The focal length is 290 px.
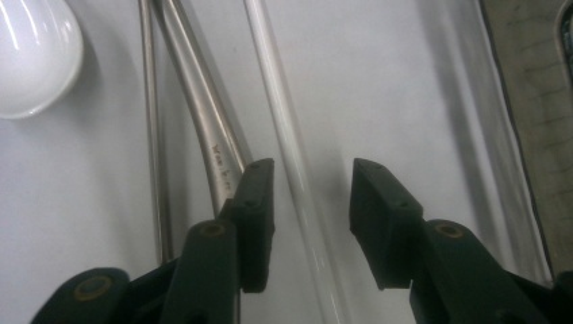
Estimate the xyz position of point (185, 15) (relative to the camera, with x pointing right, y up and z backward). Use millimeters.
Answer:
(-40, 59, -117)

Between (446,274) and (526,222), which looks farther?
(526,222)

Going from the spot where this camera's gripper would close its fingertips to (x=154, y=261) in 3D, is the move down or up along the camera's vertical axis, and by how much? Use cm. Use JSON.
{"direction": "down", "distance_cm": 3.6}

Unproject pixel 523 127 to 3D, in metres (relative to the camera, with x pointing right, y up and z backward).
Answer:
(0.091, 0.013, -0.112)

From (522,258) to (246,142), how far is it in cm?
12.6

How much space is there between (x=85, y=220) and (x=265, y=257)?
0.095 meters

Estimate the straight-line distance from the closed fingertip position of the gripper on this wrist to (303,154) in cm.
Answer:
1.3

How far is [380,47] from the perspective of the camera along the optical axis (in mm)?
119

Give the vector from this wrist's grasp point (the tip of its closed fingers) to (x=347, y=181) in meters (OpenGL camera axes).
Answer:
(0.017, -0.002, -0.010)

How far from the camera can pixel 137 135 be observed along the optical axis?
121 millimetres

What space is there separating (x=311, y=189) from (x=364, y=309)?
0.186 ft

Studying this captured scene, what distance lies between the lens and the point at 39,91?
10.3 cm

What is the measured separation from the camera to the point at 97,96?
0.395ft

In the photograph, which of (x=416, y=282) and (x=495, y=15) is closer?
(x=416, y=282)

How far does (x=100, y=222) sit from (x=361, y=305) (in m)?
0.117

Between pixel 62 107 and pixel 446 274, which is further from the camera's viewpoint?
pixel 62 107

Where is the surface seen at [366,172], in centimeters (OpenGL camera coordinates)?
(2.3, -0.3, -8.4)

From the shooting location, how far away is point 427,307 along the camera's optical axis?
0.061m

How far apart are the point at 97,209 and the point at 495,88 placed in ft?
0.565

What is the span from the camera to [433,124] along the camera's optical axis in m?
0.120

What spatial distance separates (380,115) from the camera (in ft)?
0.395

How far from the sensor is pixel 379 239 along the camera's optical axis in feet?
0.244

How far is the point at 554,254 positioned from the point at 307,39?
13.0 cm

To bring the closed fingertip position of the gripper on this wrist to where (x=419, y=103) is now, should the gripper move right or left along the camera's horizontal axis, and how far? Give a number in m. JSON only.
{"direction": "right", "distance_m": 0.046}

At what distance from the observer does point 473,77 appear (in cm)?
11.9
